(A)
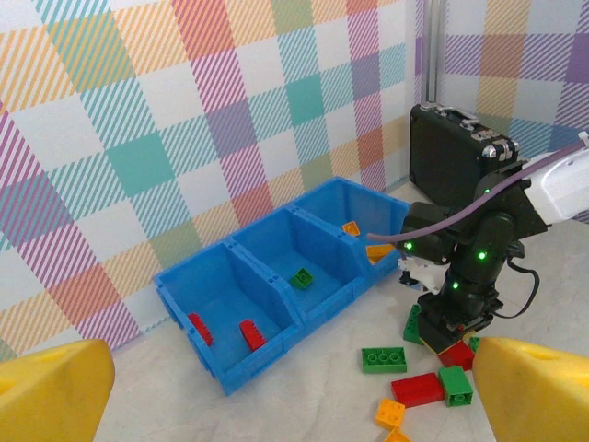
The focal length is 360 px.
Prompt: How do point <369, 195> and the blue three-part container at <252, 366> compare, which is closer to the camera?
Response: the blue three-part container at <252, 366>

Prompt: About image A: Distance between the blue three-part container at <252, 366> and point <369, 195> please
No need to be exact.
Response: 17 inches or so.

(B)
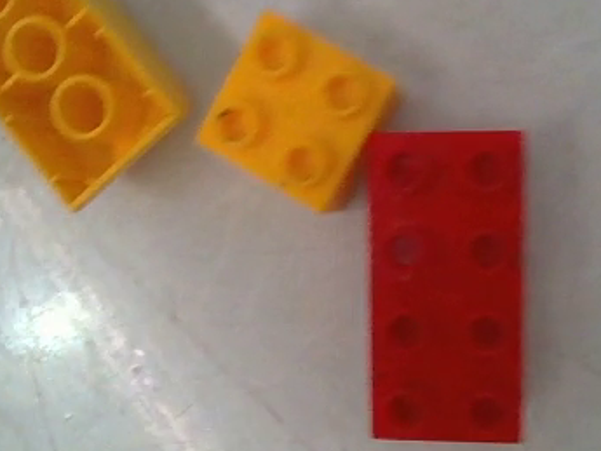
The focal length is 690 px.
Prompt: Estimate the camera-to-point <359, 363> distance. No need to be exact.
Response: I'd estimate 6 inches.

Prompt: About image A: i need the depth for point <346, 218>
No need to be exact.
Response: Approximately 34 inches.

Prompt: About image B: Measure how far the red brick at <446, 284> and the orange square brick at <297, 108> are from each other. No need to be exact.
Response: Estimated: 2 inches.

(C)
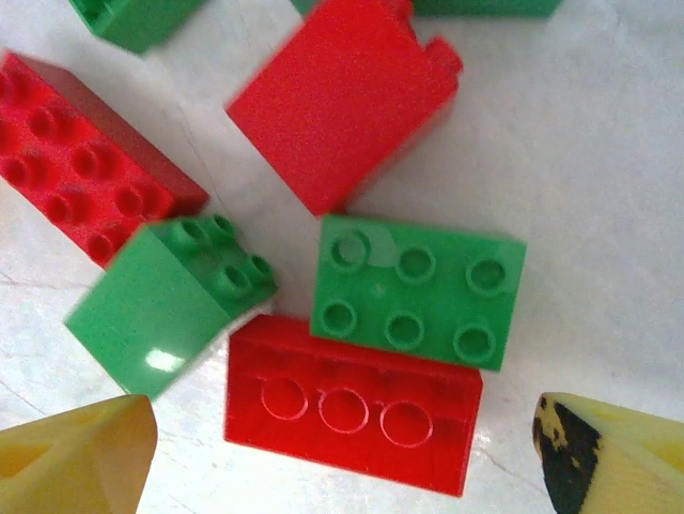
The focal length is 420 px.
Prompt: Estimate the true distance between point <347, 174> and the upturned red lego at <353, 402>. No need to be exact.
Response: I'd say 2 inches.

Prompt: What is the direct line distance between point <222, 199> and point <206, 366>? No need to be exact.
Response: 2 inches

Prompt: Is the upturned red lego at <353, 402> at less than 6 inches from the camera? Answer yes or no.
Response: Yes.

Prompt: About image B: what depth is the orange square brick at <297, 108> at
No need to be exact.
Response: It's 6 inches away.

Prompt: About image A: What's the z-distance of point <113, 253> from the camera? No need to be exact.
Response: That's 25 inches.

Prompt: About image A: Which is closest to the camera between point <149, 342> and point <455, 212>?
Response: Point <455, 212> is the nearer one.

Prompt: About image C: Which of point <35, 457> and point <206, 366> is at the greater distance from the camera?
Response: Farther: point <206, 366>

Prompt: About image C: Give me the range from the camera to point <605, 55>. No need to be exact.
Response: 4 inches from the camera.

